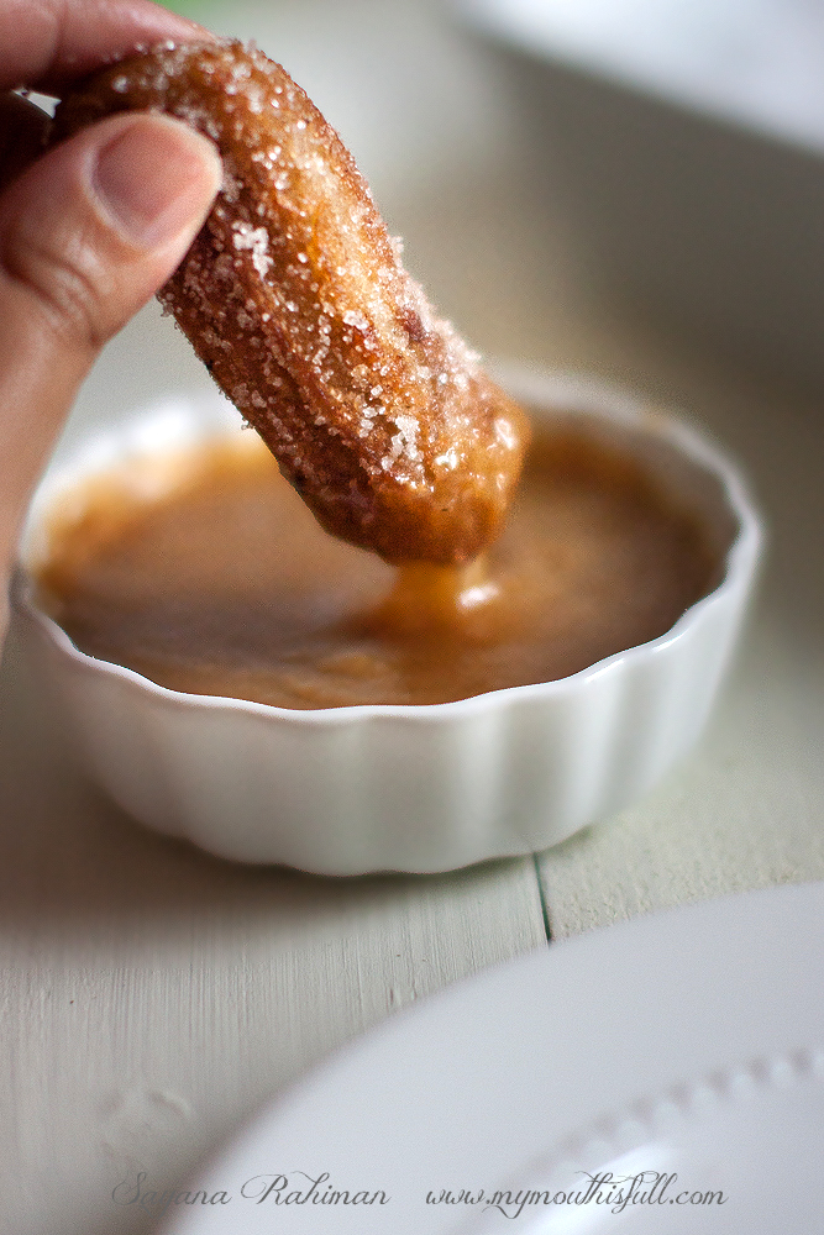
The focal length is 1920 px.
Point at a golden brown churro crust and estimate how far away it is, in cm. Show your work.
Position in the image: (321, 313)
Edges: (162, 46), (470, 557)
Apparent size = sqrt((470 - 162)^2 + (557 - 46)^2) = 597 px
Actual size: about 8.3 cm
Depth = focal length * actual size / apparent size = 1920 * 8.3 / 597 = 26.7 cm
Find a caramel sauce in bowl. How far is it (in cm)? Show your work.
Position in the image: (383, 657)
Edges: (31, 657), (741, 614)
Apparent size = sqrt((741 - 31)^2 + (657 - 614)^2) = 711 px
Actual size: about 10.9 cm
Depth = focal length * actual size / apparent size = 1920 * 10.9 / 711 = 29.4 cm
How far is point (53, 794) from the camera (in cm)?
31.0
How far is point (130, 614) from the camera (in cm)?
30.6
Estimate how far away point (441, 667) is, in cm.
29.0
